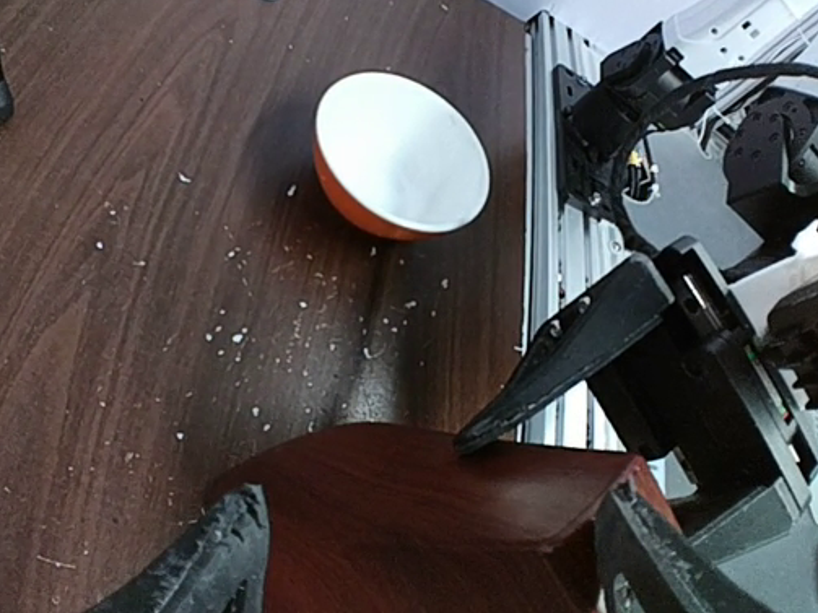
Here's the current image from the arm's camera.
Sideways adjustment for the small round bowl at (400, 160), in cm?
left by 2.3 centimetres
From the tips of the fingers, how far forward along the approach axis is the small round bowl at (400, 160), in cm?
29.6 centimetres
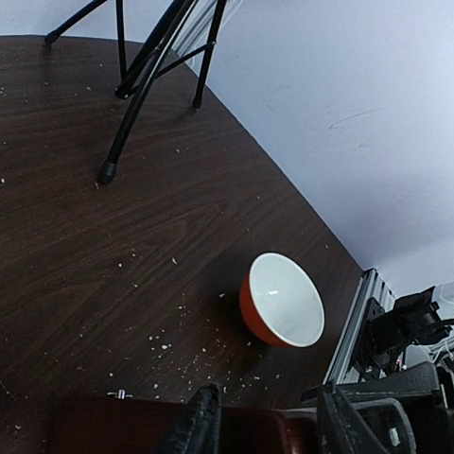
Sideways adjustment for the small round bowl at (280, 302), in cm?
right by 1.4 centimetres
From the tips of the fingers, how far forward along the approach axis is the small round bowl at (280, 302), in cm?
26.4 centimetres
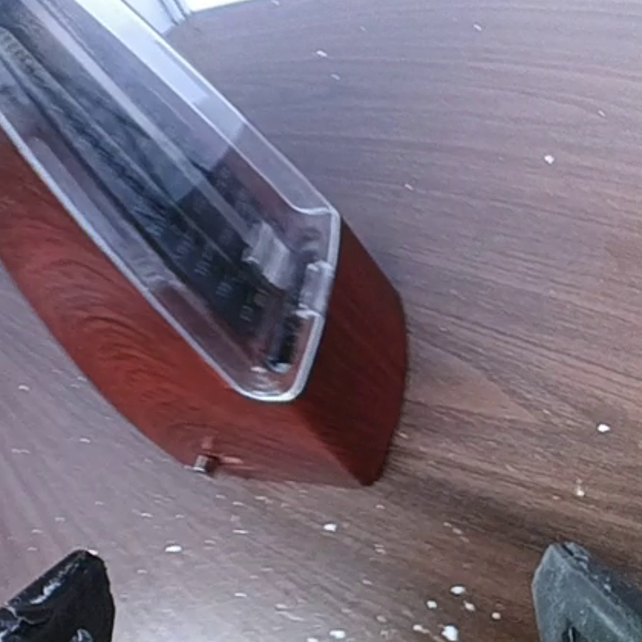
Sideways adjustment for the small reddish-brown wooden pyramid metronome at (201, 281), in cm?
left by 3.4 centimetres
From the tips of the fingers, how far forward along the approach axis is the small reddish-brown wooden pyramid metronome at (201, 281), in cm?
7.3 centimetres
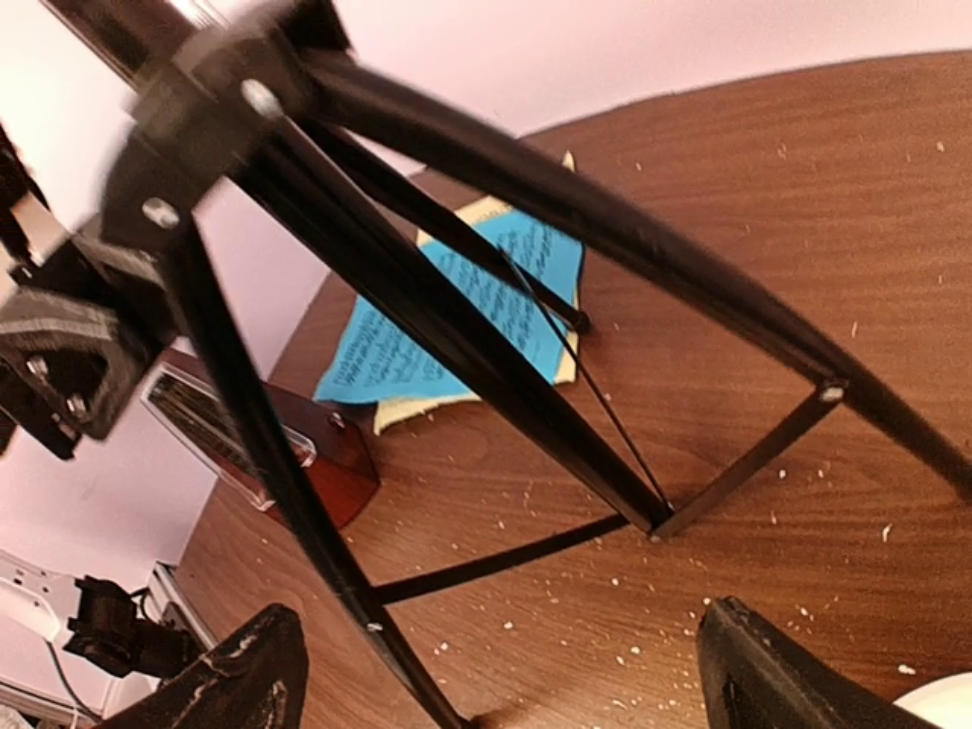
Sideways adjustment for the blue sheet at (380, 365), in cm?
left by 11.6 centimetres
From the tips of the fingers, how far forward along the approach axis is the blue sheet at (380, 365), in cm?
40.9 centimetres
